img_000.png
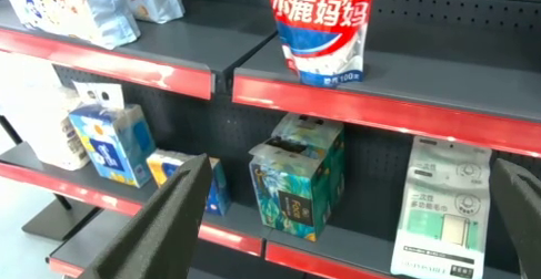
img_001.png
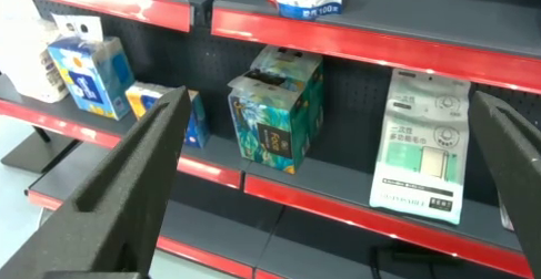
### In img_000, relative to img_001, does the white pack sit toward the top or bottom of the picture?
bottom

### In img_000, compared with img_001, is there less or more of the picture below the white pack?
less

